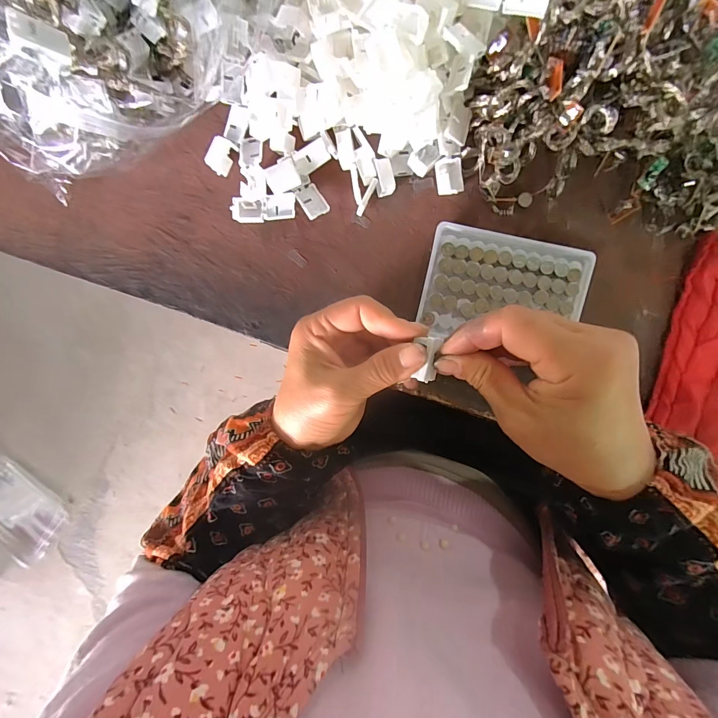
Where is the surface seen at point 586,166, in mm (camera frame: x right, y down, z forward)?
(185, -157, 291)

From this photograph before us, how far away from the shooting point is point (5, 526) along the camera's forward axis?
122.3 centimetres

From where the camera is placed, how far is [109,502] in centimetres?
113.1

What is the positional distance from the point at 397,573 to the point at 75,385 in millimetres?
1263

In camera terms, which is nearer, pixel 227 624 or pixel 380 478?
pixel 227 624

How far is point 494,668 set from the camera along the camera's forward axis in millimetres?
190

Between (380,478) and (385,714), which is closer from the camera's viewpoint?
(385,714)

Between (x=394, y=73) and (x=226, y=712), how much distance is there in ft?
1.220

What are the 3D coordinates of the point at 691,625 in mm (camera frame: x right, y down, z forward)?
(196, 157, 211)

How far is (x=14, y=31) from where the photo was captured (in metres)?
0.195

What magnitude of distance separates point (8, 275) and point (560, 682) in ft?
4.875

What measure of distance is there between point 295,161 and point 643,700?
383mm

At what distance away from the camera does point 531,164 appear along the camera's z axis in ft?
0.961

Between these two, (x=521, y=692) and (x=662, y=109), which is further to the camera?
(x=662, y=109)

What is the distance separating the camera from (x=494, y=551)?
0.262 m

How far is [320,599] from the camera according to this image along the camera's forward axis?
0.200 meters

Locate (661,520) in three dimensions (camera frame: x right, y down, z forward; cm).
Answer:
(15.5, 8.3, 18.3)

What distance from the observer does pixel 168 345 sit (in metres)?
1.052

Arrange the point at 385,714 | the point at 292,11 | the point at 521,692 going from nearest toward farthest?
the point at 385,714, the point at 521,692, the point at 292,11

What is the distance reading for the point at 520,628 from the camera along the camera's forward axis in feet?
0.681

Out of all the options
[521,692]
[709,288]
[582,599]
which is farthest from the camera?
[709,288]

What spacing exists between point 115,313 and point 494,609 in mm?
1235

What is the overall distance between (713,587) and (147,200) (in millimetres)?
487
